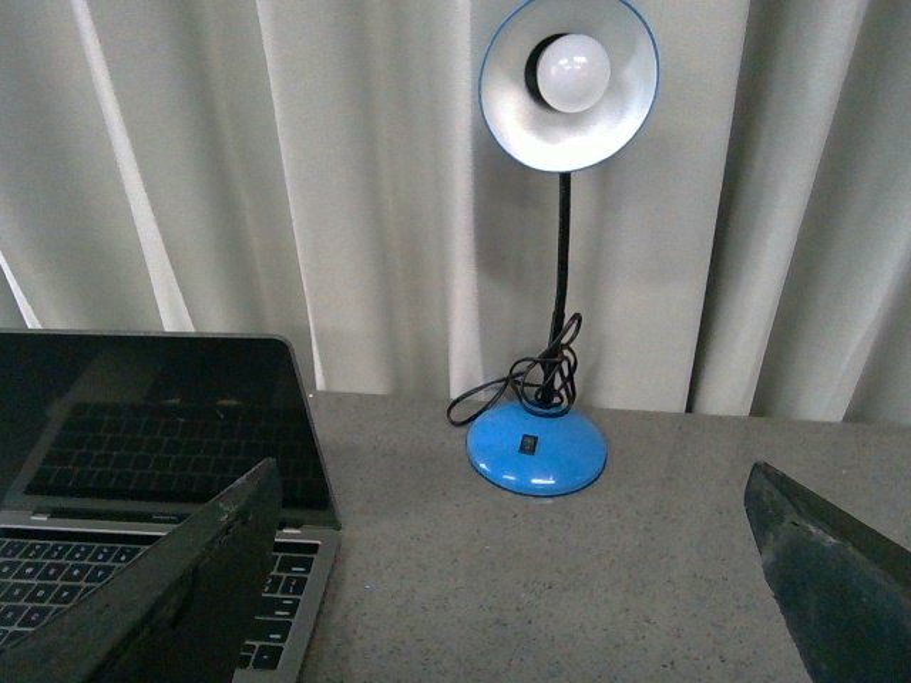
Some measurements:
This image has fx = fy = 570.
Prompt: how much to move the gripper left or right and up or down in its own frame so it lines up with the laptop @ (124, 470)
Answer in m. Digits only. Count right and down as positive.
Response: [-0.273, 0.239]

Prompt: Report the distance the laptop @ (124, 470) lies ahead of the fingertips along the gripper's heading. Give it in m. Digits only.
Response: 0.263

